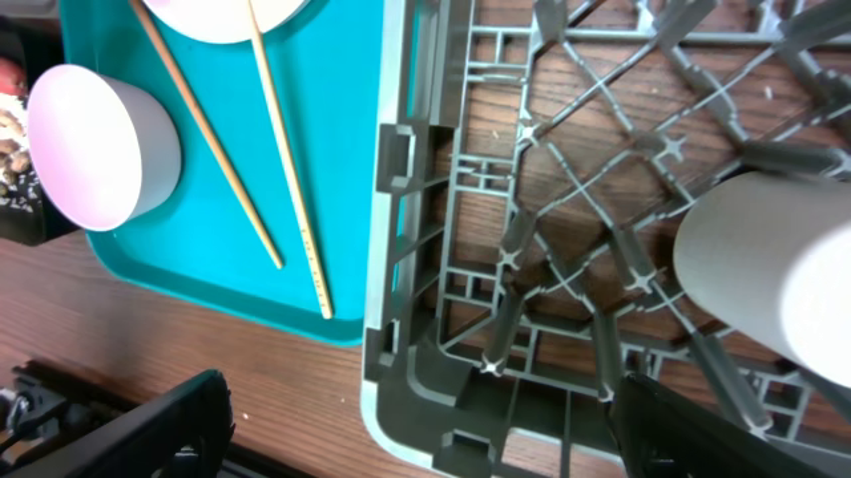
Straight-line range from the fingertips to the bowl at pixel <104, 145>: 331 mm.
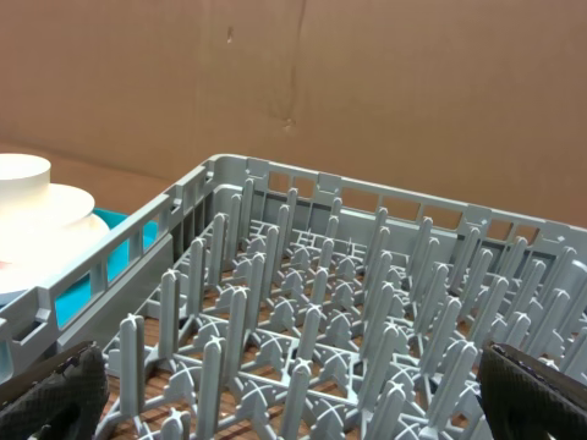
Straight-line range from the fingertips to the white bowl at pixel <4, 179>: 384 mm.
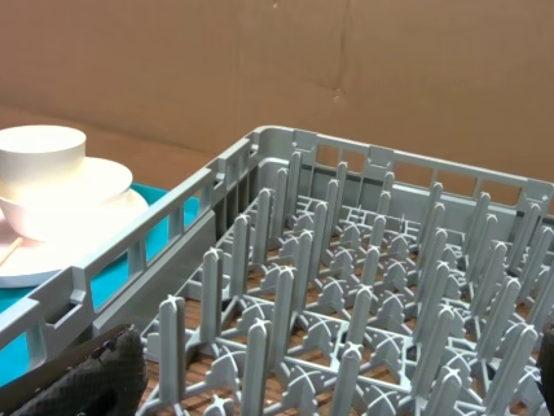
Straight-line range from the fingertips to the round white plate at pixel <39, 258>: 350 mm.
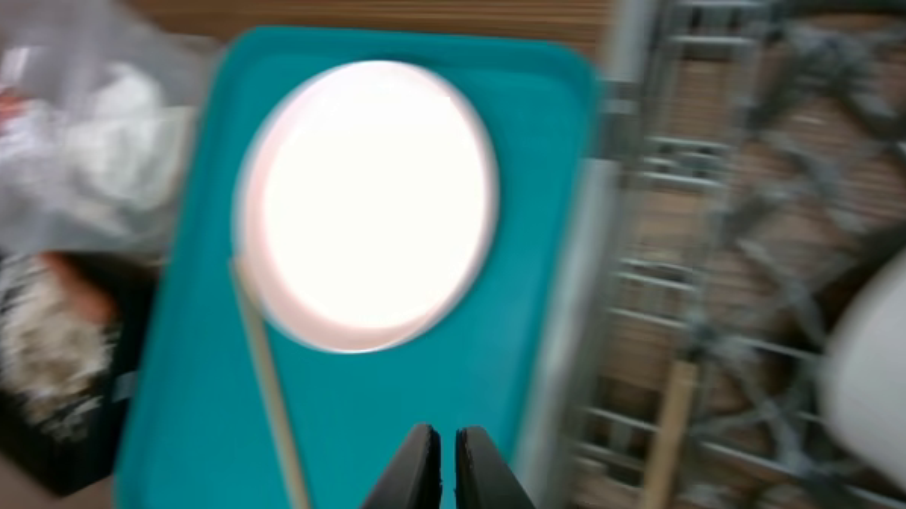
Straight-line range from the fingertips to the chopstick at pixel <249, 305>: 303 mm.
